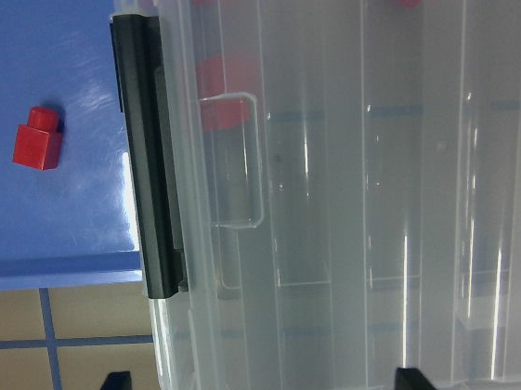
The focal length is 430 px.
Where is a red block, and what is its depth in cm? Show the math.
Location: (37, 143)
Edge pixels: (34, 167), (43, 108)
Apparent span = sqrt((43 - 34)^2 + (167 - 108)^2) = 60 px
True span: about 5.8 cm
Distance = focal length * true span / apparent span = 430 * 5.8 / 60 = 41.6 cm
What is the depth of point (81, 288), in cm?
47.4
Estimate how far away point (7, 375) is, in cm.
49.8
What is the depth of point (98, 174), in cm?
44.6
